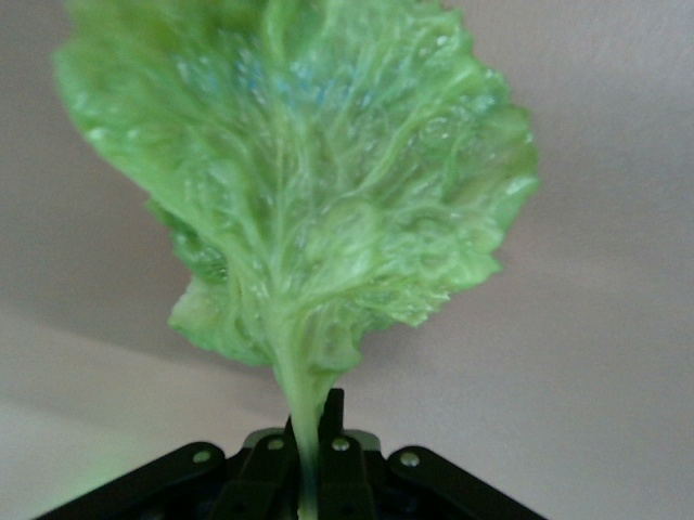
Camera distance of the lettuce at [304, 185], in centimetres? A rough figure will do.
It's about 10 cm away.
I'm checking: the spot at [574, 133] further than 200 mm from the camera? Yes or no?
no
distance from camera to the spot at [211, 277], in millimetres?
Somewhere near 127 mm.
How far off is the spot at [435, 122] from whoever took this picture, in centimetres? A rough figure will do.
Maybe 10 cm.
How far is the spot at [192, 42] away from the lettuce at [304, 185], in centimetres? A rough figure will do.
It comes to 4 cm.
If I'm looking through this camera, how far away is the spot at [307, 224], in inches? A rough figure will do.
The camera is 4 in from the spot at [307, 224].
